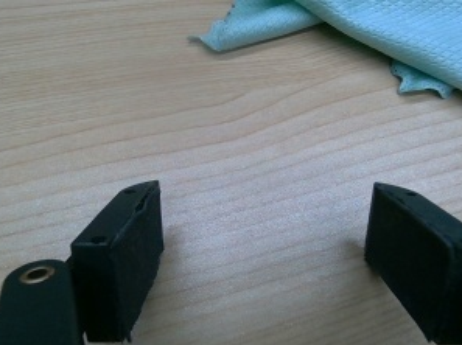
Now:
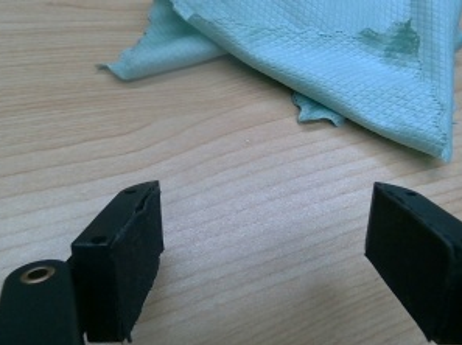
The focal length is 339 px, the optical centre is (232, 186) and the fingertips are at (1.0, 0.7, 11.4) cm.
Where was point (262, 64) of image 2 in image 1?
[360, 32]
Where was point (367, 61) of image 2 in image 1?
out of view
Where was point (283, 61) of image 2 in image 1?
[385, 27]
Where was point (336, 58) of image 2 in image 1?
[444, 22]
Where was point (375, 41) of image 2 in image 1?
out of view
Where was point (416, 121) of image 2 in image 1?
out of view
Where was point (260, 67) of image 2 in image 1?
[358, 35]
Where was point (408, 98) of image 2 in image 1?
out of view
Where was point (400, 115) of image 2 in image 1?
out of view
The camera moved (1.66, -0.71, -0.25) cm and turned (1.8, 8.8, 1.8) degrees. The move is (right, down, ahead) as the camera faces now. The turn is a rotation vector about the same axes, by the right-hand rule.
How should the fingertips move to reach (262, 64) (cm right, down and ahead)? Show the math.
In image 1: (360, 32)
Lens distortion: small
Corrected for the turn = (360, 32) rotated by (-1.8, -8.8, -1.8) degrees = (298, 48)
Shift in x = 298 − 262 = 36 px
Pixels from centre = 298 − 232 = 66 px
Depth = (focal length × move right − pixels from centre × move ahead) / shift = (339 × 1.66 − 66 × (-0.25)) / 36 = (562.74 − (-16.5)) / 36 = 579.24 / 36 = 16.1 cm
Right of the camera = (x − centre x) × depth / focal length = (262 − 232) × 16.1 / 339 = 1.4 cm
Down from the camera = (y − centre y) × depth / focal length = (64 − 186) × 16.1 / 339 = -5.8 cm
Offset = (right, down, depth) − fingertips = (1.4, -5.8, 16.1) − (1.0, 0.7, 11.4) = (0.4, -6.5, 4.7) cm
Between the fingers? no
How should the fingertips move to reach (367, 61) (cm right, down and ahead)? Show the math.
In image 1: out of view, so can't triangulate
Depth by eye ≈ 16.7 cm
Right of the camera = (x − centre x) × depth / focal length = (367 − 232) × 16.7 / 339 = 6.7 cm
Down from the camera = (y − centre y) × depth / focal length = (61 − 186) × 16.7 / 339 = -6.2 cm
Offset = (right, down, depth) − fingertips = (6.7, -6.2, 16.7) − (1.0, 0.7, 11.4) = (5.7, -6.9, 5.3) cm
Between the fingers? no
